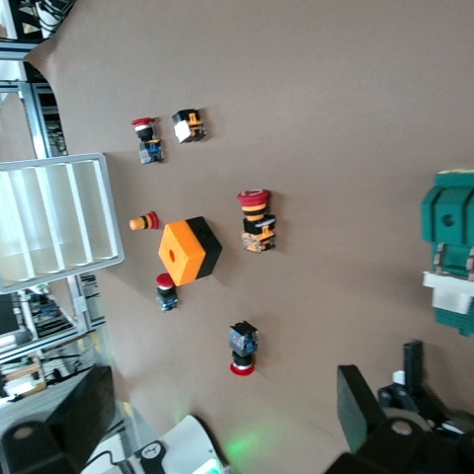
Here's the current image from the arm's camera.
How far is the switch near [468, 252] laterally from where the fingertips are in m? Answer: right by 0.162 meters
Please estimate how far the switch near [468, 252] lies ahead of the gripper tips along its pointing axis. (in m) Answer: ~0.102 meters
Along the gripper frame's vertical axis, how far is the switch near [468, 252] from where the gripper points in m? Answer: up by 0.038 meters
